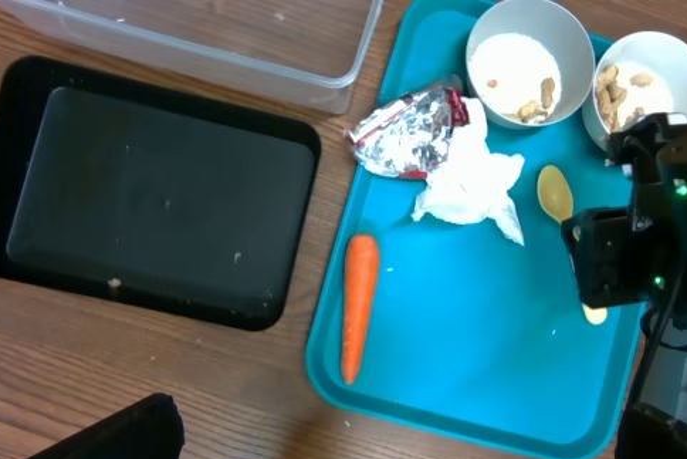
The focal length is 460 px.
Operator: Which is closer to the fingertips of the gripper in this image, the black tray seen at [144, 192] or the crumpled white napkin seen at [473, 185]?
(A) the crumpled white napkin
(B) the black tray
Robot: A
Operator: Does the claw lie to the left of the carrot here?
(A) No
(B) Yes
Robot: A
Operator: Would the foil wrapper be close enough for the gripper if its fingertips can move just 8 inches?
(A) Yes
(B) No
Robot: B
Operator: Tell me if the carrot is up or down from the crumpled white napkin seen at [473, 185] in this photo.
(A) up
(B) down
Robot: B
